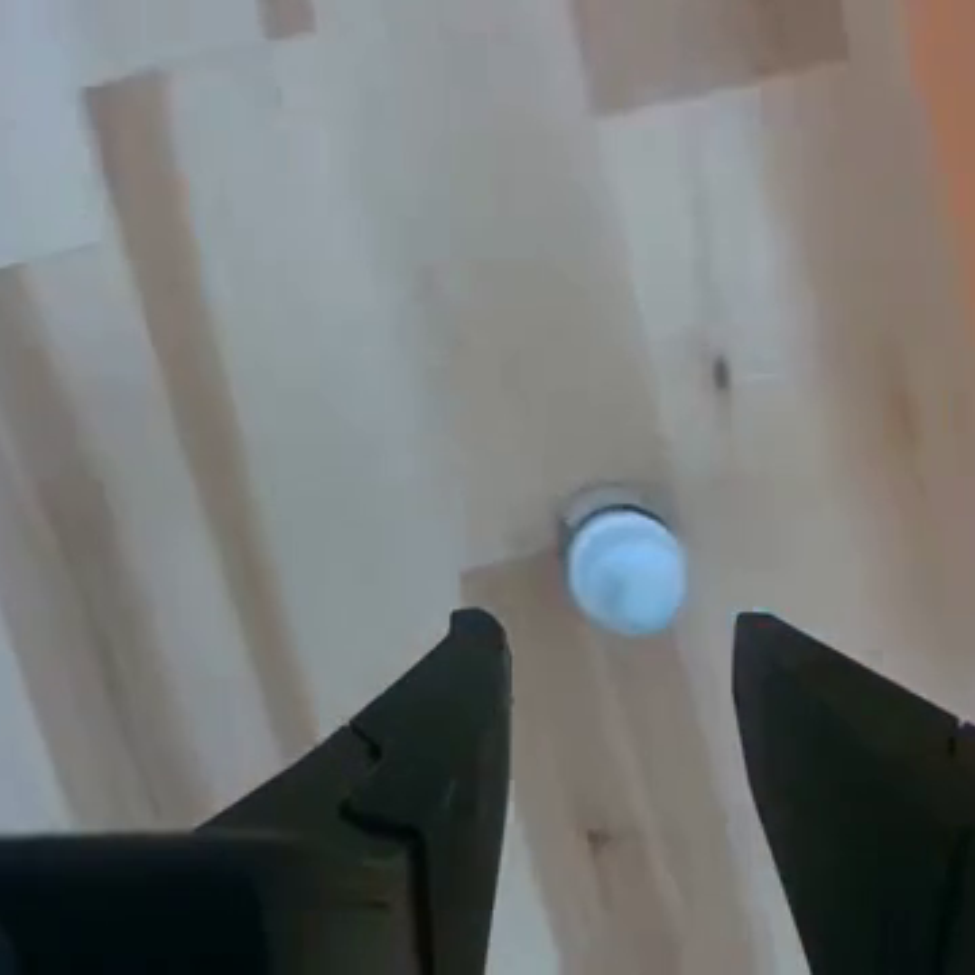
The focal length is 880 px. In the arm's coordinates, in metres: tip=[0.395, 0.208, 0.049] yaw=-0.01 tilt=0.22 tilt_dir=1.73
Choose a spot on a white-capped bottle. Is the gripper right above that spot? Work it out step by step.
White-capped bottle: at (624, 572)
Going straight down, the gripper lands at: (616, 596)
Offset right in the picture ≈ 0.002 m
Offset up in the picture ≈ 0.004 m
Picture right, in the arm's axes = (cos(yaw), sin(yaw)) = (cos(-0.01), sin(-0.01)) = (1.000, -0.010)
Picture up, in the arm's axes = (-sin(yaw), cos(yaw)) = (0.010, 1.000)
Move = offset right · picture right + offset up · picture up = 0.002 · (1.000, -0.010) + 0.004 · (0.010, 1.000) = (0.002, 0.004) m
New position = tip + move = (0.395, 0.208) + (0.002, 0.004) = (0.397, 0.212) m
Length of the move = √(0.002² + 0.004²) = 0.004 m
Lined up (within 0.02 m)? 0.004 < 0.02, so yes
